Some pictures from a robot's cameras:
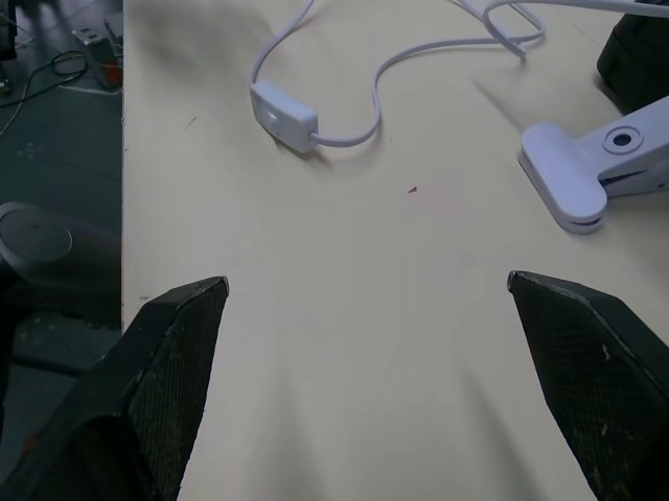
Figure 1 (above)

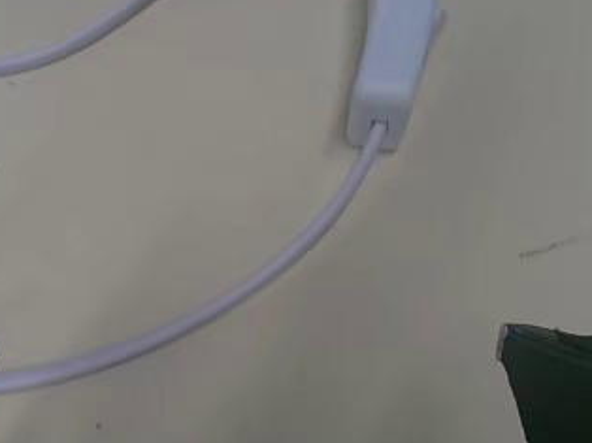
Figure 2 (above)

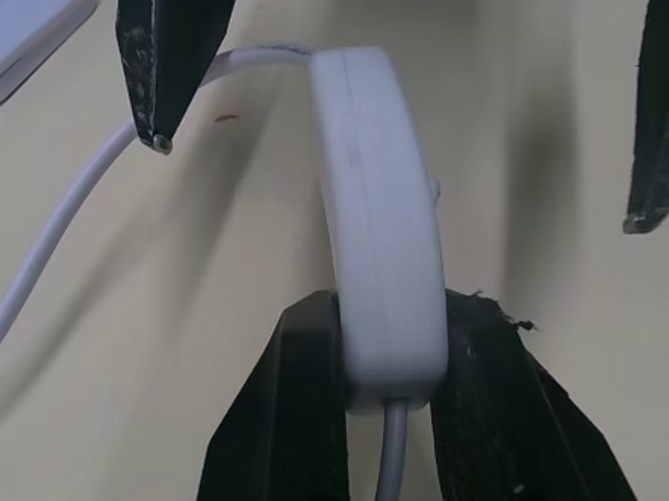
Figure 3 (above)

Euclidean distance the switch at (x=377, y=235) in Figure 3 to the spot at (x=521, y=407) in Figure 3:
1.1 inches.
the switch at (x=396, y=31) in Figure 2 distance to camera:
7.3 inches.
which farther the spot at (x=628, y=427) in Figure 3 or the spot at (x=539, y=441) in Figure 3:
The spot at (x=628, y=427) in Figure 3.
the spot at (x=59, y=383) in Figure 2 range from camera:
6.2 inches.
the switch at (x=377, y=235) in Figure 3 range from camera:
3.1 inches.
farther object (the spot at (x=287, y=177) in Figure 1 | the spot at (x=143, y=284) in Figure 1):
The spot at (x=287, y=177) in Figure 1.
